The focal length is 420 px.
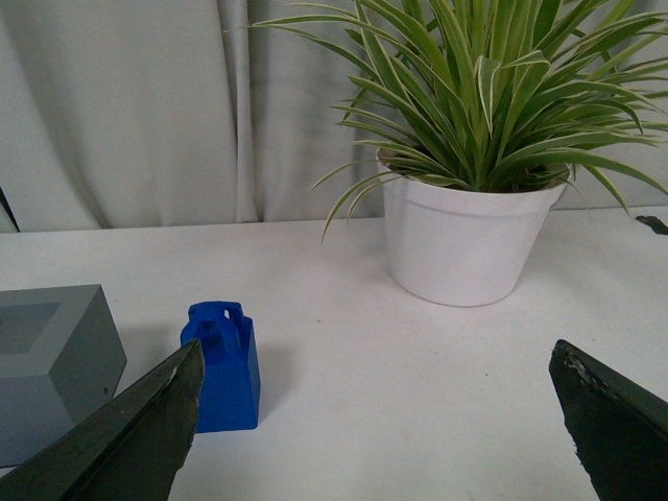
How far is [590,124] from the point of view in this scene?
0.351m

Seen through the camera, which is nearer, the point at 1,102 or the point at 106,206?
the point at 1,102

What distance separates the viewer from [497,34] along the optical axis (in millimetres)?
313

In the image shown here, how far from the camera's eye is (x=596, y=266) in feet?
1.597

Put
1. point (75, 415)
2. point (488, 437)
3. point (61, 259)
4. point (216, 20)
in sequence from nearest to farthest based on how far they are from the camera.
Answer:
point (75, 415)
point (488, 437)
point (216, 20)
point (61, 259)

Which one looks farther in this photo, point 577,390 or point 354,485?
point 354,485

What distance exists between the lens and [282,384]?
33.6cm

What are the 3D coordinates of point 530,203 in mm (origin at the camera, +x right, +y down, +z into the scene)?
(164, -44, 345)

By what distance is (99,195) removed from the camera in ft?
1.788

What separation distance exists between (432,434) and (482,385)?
67 mm

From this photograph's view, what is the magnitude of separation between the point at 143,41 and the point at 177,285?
26.2cm

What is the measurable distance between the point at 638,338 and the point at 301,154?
41.4 cm

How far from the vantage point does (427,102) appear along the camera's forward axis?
36.9 cm

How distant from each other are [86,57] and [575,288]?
584 millimetres

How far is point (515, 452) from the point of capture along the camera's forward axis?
28.3cm

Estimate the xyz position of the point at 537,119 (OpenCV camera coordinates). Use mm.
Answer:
(168, -113, 343)

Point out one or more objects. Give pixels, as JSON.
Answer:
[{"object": "striped green plant", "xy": [480, 125]}]

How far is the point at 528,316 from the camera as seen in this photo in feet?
1.339
